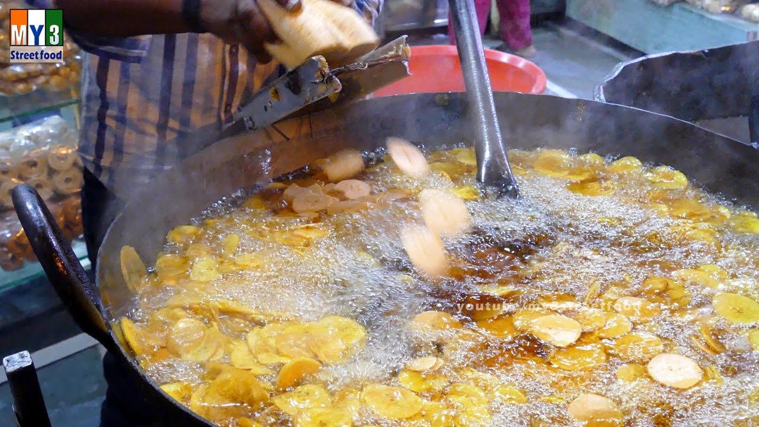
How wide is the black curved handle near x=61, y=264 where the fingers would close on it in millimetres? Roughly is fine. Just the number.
31
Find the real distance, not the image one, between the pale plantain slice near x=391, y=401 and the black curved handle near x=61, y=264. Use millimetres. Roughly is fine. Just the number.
326
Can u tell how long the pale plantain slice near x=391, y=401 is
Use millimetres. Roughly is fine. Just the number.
58
